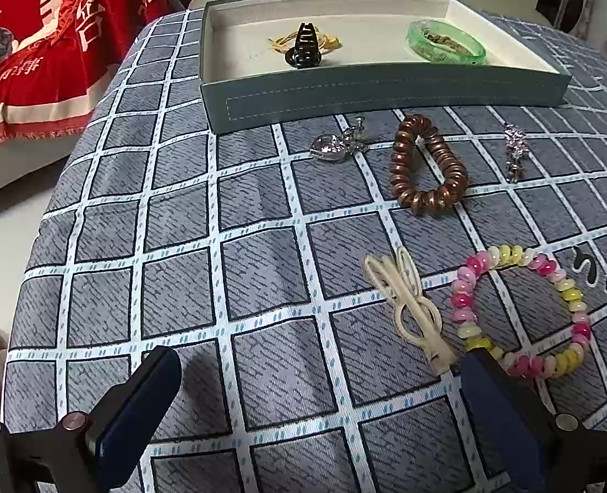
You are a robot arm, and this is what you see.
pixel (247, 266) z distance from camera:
140 mm
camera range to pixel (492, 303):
125 mm
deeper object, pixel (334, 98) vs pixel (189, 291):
pixel (334, 98)
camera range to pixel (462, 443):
95 mm
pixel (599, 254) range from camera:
136 mm
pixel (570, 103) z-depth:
229 mm
